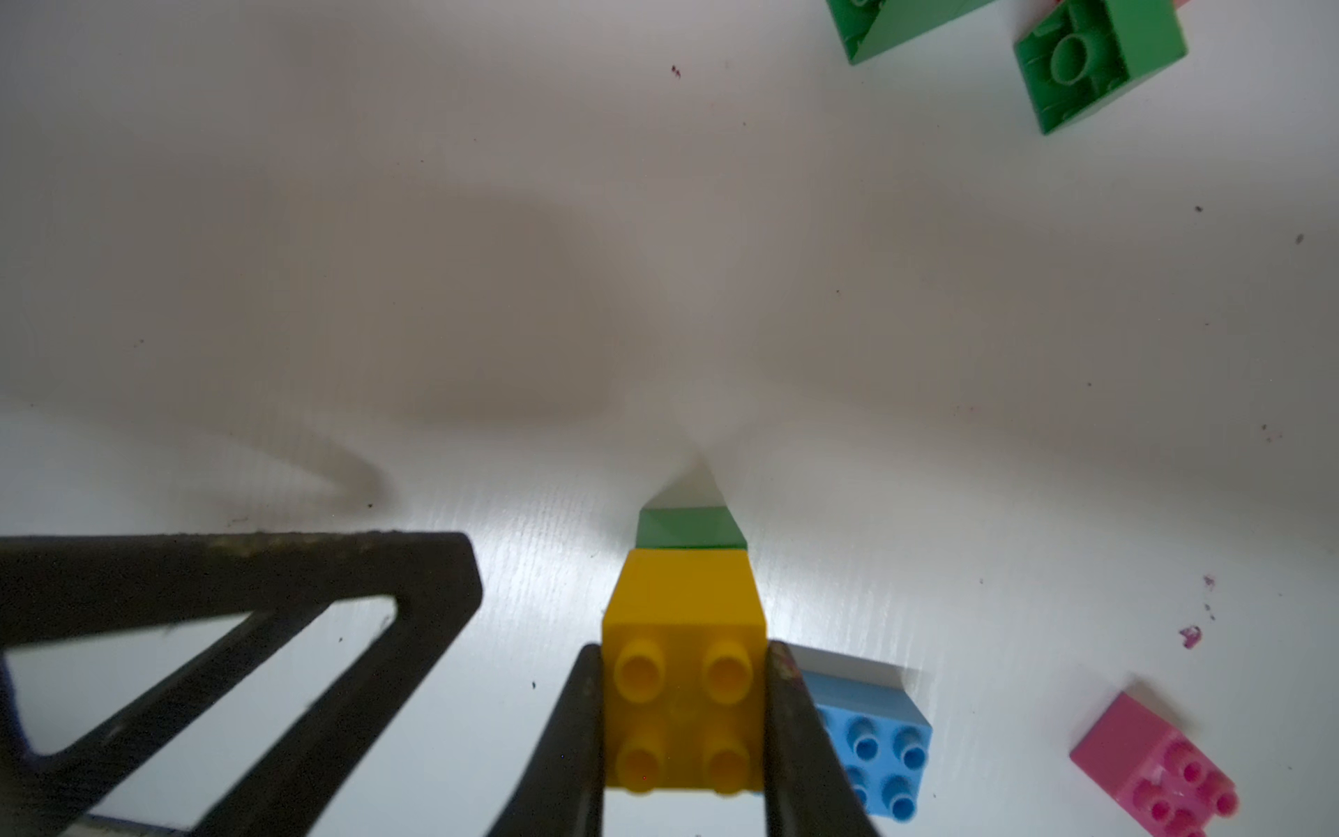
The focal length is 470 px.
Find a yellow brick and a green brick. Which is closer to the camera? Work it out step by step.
Yellow brick: pixel (685, 626), depth ≈ 8.6 cm
Green brick: pixel (1099, 44), depth ≈ 14.8 cm
Comparison: 8.6 < 14.8
Answer: yellow brick
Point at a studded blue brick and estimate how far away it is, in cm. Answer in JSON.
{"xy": [876, 725], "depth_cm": 15.6}
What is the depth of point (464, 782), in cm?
16.5
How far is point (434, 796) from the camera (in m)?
0.164
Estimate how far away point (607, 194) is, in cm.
16.3
